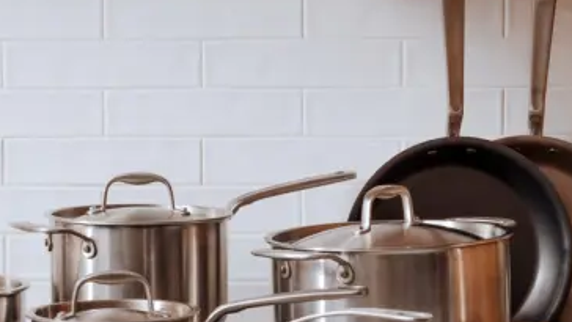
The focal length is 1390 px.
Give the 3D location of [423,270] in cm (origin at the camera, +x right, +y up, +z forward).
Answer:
(17, -13, 169)

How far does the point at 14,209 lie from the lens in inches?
88.0

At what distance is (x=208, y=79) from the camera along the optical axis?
7.26 feet

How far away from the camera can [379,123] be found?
222cm

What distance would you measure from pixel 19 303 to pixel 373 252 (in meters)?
0.53

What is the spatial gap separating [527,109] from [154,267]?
2.25 feet

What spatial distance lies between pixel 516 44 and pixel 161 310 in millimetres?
834

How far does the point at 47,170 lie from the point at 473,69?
0.70 meters

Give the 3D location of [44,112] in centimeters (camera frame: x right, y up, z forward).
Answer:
(-39, 8, 222)

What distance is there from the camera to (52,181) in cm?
223

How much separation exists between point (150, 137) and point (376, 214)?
0.38m

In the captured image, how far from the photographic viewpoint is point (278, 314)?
1788 mm

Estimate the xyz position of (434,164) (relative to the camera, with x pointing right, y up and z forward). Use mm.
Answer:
(232, -5, 2170)

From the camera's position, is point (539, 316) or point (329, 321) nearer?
point (329, 321)

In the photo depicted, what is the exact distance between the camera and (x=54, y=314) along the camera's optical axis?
65.0 inches

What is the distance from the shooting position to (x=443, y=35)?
217 centimetres

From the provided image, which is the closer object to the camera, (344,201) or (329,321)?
(329,321)

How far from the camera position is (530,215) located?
7.09 ft

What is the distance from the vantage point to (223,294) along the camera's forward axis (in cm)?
196

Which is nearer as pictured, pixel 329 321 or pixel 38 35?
pixel 329 321

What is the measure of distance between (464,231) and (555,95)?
0.48 m
